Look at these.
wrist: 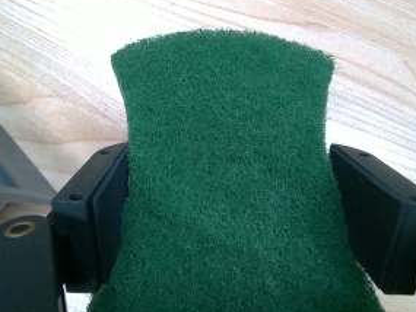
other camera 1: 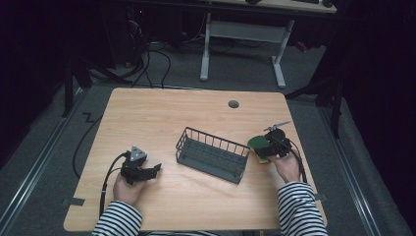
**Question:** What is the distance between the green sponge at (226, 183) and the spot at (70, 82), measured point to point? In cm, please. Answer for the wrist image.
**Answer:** ~11.3 centimetres

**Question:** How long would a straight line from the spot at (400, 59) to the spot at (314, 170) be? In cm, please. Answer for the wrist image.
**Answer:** ~12.4 centimetres

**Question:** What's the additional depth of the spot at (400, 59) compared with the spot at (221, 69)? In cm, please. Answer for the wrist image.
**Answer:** ~7.7 centimetres

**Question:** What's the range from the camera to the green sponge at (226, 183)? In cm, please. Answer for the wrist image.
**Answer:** ~8.0 centimetres

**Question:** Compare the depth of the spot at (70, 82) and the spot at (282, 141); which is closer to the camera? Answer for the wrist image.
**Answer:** the spot at (282, 141)

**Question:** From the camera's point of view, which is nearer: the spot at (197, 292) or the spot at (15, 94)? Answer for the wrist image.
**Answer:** the spot at (197, 292)

